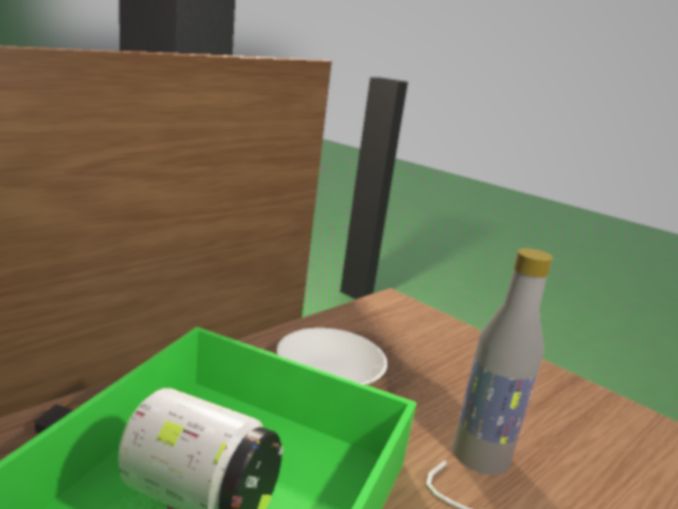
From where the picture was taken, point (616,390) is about 2233 mm away.
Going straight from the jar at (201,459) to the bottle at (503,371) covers 301 mm.
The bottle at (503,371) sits 579 mm from the camera.
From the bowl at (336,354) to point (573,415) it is 295 mm.
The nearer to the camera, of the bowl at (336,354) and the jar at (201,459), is the jar.
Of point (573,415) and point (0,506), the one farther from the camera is point (573,415).
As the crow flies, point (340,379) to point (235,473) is 202 mm.
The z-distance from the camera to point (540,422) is 723 mm.
